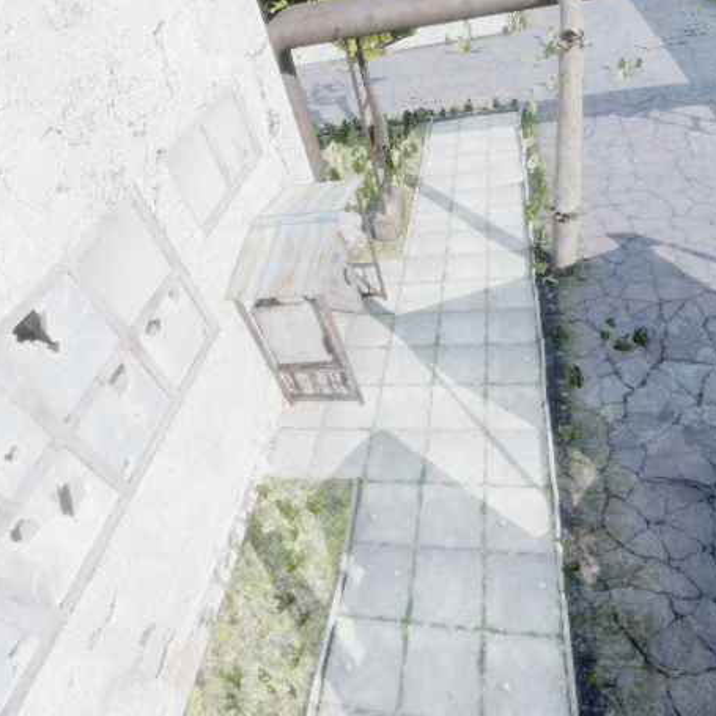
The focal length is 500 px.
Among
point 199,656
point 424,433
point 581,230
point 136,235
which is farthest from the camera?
point 136,235

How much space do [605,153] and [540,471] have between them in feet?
33.8

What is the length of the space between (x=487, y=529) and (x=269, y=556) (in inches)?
132

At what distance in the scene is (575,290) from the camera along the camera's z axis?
1029 centimetres

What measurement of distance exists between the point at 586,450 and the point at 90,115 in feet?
26.5

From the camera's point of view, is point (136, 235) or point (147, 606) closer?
point (147, 606)

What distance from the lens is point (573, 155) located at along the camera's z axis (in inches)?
347

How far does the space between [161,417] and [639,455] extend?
23.0 feet

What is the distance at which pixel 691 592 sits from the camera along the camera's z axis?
21.1ft

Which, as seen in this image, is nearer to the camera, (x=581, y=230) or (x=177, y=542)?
(x=177, y=542)

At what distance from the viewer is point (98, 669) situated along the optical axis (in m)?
5.77

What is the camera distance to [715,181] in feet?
37.9

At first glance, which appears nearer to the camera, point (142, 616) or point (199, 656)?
point (142, 616)

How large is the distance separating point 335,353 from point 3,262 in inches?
220

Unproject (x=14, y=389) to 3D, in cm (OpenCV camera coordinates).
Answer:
(-304, 25, 479)

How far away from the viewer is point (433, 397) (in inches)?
370

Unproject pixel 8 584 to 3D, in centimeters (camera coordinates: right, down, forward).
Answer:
(-301, 194, 483)

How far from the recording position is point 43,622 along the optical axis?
5168 millimetres

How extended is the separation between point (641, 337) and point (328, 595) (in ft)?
22.4

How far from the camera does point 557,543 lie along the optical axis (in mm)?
7075

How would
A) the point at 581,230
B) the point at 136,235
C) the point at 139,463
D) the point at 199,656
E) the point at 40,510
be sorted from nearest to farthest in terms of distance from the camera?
the point at 139,463, the point at 199,656, the point at 40,510, the point at 581,230, the point at 136,235

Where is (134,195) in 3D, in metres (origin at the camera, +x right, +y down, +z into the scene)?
(-2.66, -1.97, 6.11)

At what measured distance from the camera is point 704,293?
9409 mm
